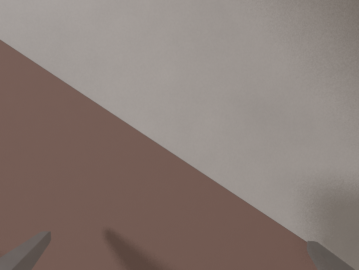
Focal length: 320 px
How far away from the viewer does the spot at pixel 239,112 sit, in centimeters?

~14.3 cm

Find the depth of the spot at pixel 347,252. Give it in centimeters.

~15.7 cm

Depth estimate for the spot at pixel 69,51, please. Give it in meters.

~0.137 m

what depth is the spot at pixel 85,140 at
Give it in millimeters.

~144 mm

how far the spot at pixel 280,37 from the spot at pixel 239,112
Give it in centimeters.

~3.6 cm

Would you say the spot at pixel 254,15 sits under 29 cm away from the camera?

yep

